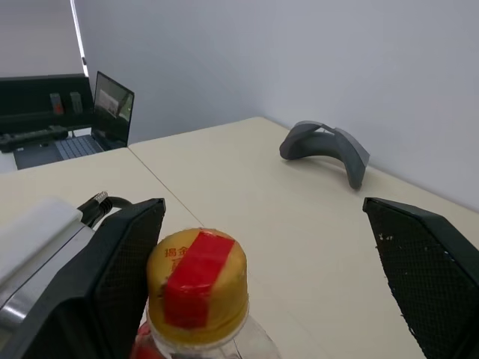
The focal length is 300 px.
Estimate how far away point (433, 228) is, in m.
0.072
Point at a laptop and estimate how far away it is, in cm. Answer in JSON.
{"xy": [114, 99], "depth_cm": 87.5}
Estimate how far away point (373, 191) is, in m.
0.541
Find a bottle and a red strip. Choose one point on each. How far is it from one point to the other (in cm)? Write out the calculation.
Bottle: at (198, 318), depth ≈ 7.6 cm
Red strip: at (190, 283), depth ≈ 7.4 cm
Gap across the image ≈ 1.0 cm
Depth gap = 7.6 - 7.4 = 0.2 cm
Distance = √(gap across the image² + depth gap²) = √(1.0² + 0.2²) = 1.0 cm
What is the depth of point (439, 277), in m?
0.066
